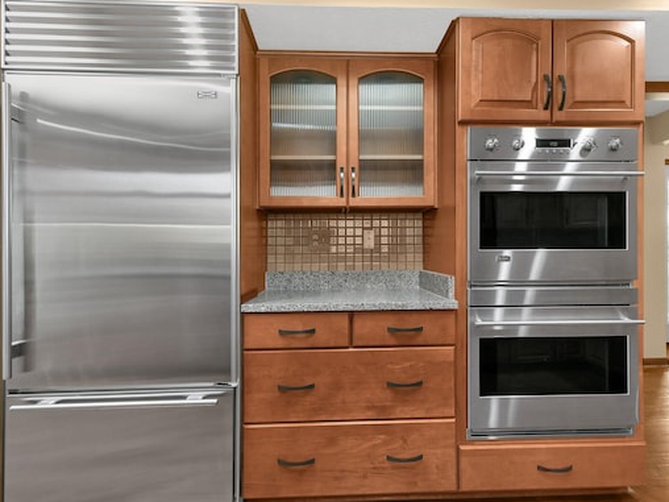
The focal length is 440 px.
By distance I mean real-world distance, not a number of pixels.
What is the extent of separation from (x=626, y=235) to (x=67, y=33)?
8.34ft

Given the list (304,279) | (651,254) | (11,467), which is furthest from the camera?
(651,254)

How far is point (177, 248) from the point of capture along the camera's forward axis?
183 centimetres

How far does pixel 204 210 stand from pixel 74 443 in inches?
42.8

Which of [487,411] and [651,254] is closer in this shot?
[487,411]

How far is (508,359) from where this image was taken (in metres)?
1.93

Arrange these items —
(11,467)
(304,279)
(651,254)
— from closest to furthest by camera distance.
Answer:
1. (11,467)
2. (304,279)
3. (651,254)

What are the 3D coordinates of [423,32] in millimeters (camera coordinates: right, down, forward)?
(423, -1035, 2080)

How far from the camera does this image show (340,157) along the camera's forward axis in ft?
7.55

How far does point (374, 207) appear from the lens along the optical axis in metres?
2.34

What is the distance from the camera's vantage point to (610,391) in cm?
193

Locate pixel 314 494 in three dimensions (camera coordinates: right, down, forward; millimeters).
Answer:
(-87, 1050, 1881)

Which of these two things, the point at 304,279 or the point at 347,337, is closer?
the point at 347,337

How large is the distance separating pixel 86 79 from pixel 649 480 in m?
3.17

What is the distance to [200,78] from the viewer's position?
1.85 metres

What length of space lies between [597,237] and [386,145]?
1.12 metres

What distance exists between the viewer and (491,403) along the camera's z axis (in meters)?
1.92

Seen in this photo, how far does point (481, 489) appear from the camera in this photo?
1.90 meters

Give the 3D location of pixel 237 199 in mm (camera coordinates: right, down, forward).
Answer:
(-404, -215, 1856)

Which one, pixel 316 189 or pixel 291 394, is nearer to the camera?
pixel 291 394

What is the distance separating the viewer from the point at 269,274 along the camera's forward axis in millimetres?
2590

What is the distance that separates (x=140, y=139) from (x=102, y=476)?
4.55ft

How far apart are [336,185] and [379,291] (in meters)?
0.64
